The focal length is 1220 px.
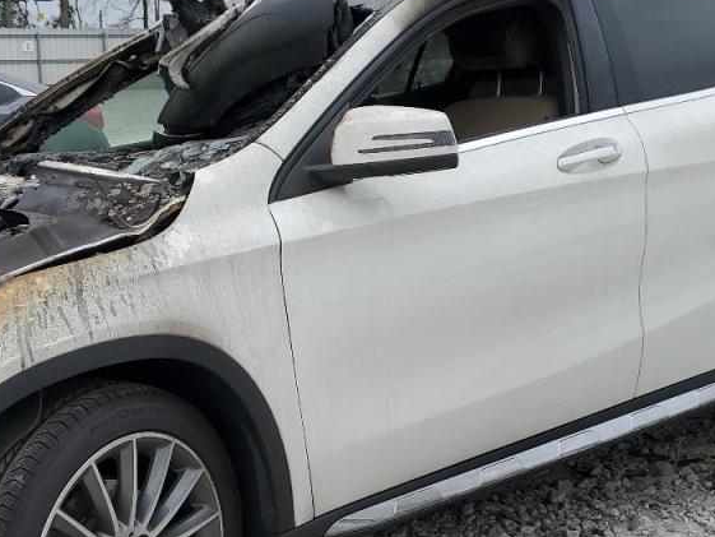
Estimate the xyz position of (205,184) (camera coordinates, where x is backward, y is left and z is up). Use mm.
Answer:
(-2988, 373, 205)

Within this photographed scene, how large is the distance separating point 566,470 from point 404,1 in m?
2.06

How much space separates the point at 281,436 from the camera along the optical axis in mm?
3018

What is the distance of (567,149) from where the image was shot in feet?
11.9

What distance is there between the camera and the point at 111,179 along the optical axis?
3.26m

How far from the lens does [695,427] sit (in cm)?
511

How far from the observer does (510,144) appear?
3.53 m

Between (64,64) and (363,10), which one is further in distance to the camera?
(64,64)

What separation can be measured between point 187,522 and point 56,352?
582 millimetres

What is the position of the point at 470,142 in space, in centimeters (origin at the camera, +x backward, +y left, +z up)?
(-347, -31, 35)

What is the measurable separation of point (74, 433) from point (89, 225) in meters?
0.52

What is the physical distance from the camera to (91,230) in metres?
2.86

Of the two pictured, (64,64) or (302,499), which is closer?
(302,499)

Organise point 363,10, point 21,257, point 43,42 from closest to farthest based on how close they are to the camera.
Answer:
1. point 21,257
2. point 363,10
3. point 43,42

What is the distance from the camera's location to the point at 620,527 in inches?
165

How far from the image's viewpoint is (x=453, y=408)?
3342 mm

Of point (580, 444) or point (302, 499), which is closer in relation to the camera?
point (302, 499)

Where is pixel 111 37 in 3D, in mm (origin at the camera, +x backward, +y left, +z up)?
(-30691, 6180, 5761)

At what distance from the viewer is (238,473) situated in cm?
309

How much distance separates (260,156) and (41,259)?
0.65m

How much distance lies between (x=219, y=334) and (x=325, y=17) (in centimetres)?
107

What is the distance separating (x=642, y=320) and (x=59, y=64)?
2649cm

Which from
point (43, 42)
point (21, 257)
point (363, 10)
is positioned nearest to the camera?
point (21, 257)
